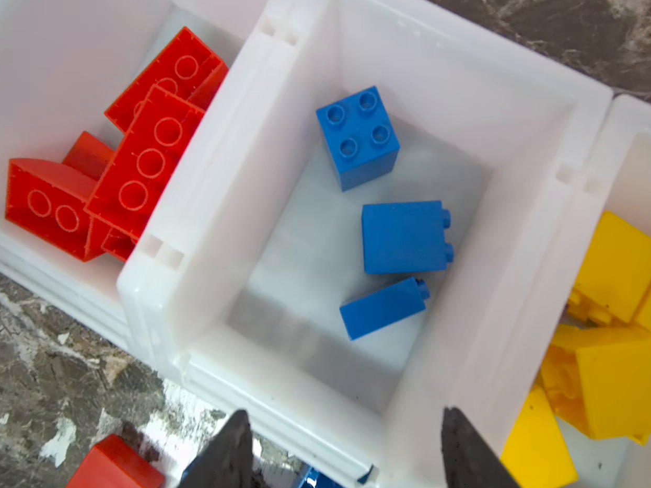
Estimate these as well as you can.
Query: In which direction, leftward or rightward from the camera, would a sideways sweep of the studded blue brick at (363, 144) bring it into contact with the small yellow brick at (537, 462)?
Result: Rightward.
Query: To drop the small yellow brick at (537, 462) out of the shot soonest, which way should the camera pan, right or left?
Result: Left.
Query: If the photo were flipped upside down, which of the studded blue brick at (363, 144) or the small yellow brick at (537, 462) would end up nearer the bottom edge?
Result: The studded blue brick.
